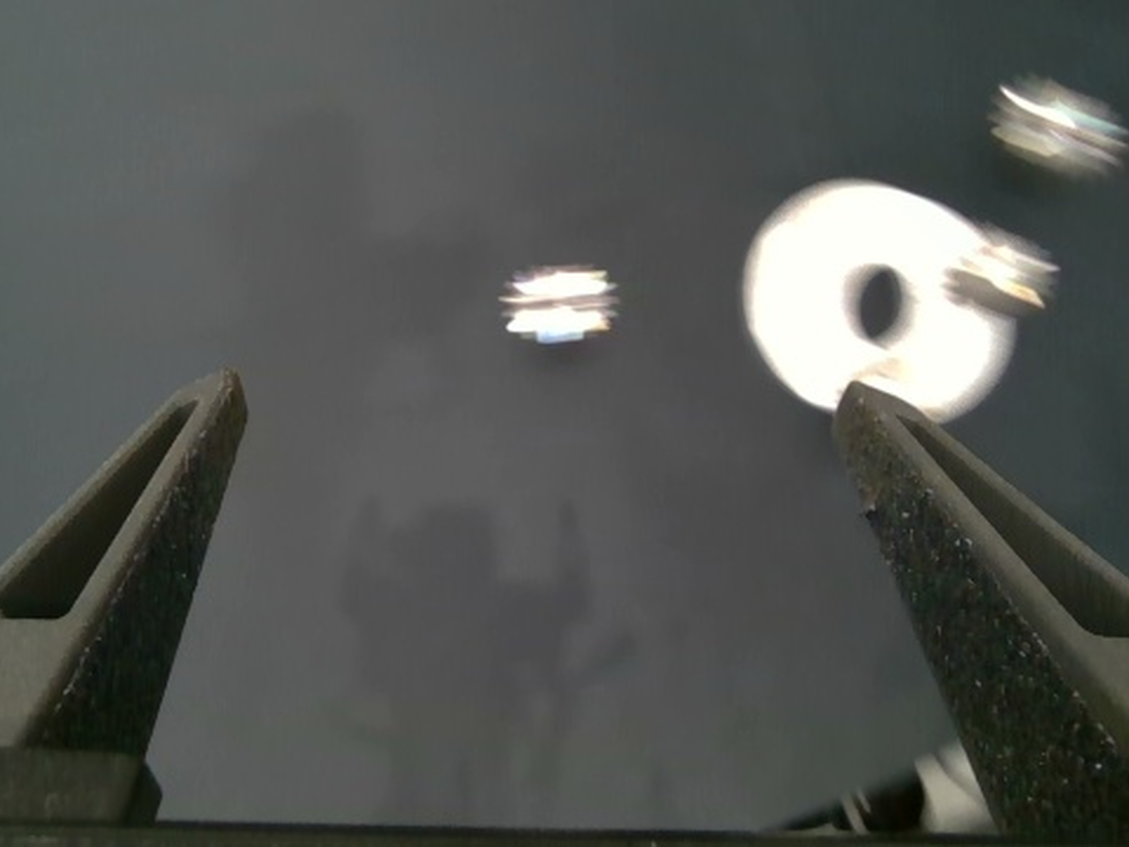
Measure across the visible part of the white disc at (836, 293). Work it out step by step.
Physical size ≈ 14.2 cm
Endpoints: (743, 284), (982, 309)
Size in the image = √((982 - 743)² + (309 - 284)²) = 240 px
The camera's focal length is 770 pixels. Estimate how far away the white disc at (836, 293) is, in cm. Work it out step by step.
Depth = focal length · physical size / size in the image = 770 · 14.2 / 240 = 45.6 cm
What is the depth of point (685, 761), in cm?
41.7
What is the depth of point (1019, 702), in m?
0.081
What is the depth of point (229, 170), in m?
0.427
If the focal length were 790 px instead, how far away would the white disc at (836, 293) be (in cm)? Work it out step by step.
Depth = focal length · physical size / size in the image = 790 · 14.2 / 240 = 46.7 cm
